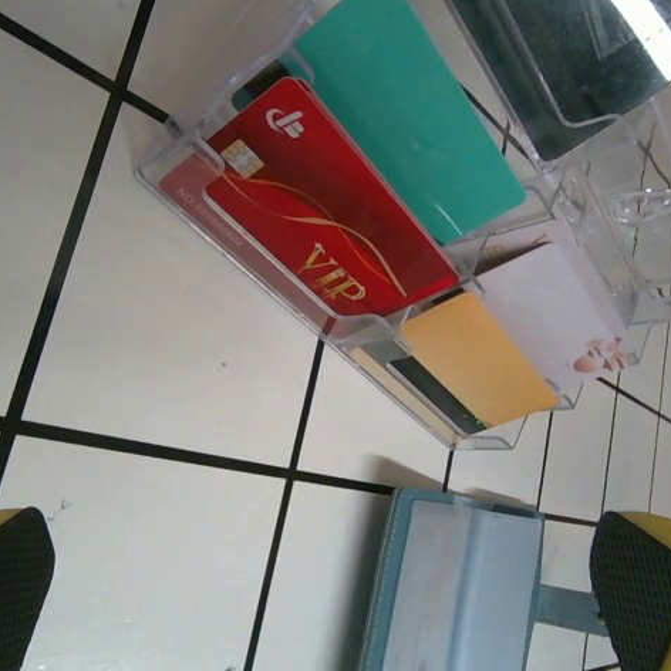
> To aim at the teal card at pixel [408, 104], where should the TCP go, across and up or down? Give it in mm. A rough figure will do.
right by 25 mm, up by 60 mm
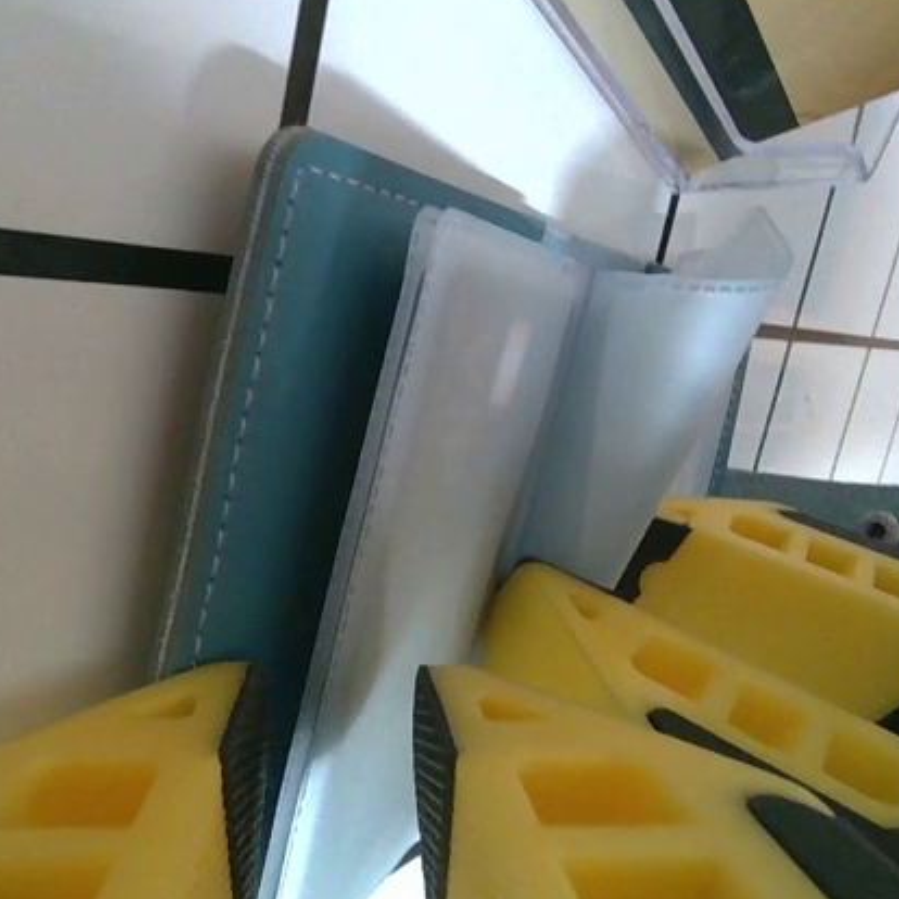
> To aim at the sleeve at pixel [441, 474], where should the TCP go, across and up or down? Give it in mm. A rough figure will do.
right by 12 mm, up by 17 mm
